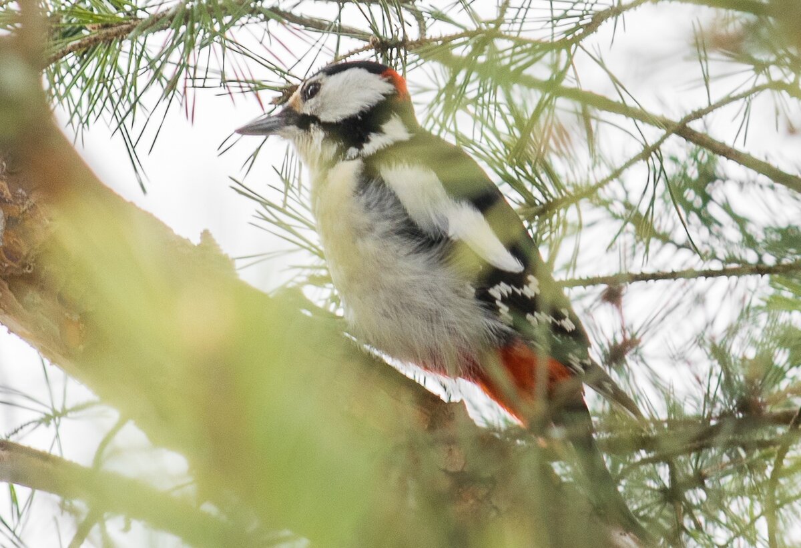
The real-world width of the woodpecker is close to 7.1 cm.
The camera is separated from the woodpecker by 44.0 cm.
